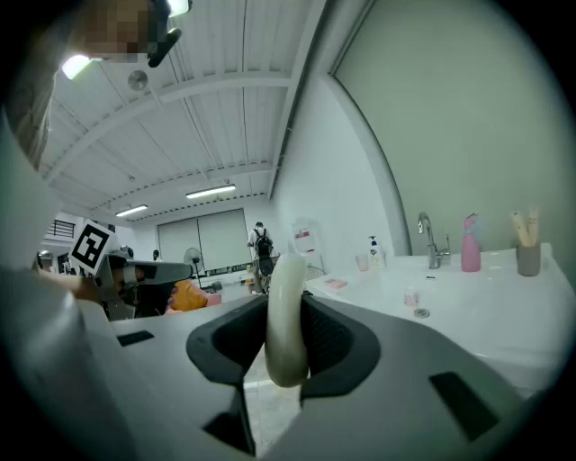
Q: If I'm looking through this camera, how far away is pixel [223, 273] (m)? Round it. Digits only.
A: 4.53
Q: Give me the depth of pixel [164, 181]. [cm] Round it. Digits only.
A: 247
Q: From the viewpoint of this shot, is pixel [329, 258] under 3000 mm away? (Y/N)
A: Y
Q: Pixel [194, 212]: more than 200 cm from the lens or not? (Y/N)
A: Y
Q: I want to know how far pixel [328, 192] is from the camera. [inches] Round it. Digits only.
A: 54
